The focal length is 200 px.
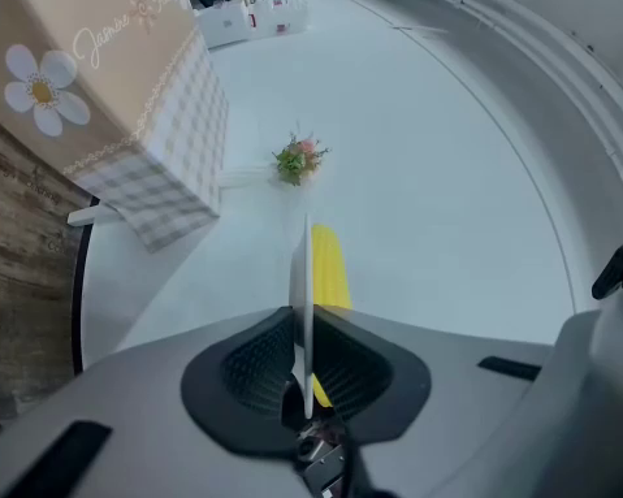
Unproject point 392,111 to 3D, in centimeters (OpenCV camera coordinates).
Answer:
(38.3, -60.9, 72.7)

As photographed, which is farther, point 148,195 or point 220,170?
point 220,170

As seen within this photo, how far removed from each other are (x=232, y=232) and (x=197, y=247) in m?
0.130

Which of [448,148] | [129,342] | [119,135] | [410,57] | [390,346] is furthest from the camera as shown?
[410,57]

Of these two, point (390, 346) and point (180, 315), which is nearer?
point (390, 346)

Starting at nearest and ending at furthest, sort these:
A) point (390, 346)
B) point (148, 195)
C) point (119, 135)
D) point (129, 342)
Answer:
point (390, 346) → point (119, 135) → point (148, 195) → point (129, 342)

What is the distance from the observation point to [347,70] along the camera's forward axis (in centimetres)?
81.1

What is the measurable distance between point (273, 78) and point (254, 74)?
0.465 ft

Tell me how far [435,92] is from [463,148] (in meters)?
0.419

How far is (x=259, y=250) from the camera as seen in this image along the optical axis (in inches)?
22.81

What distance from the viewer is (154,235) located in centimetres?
51.9

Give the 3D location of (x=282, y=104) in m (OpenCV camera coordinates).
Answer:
(-0.123, -0.651, 0.733)

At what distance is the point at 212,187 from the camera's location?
547 millimetres

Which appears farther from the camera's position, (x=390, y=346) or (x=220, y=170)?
(x=220, y=170)

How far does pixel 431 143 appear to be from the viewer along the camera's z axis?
2.241 ft

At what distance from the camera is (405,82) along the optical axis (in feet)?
2.602

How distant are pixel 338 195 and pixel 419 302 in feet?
1.341

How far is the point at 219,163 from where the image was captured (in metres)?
0.606

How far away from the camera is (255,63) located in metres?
0.848

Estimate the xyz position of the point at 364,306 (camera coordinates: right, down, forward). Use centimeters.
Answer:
(14.7, 16.0, 54.3)

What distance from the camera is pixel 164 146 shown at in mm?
307

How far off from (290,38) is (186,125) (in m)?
1.372

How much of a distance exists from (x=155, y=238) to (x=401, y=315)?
78.0 cm
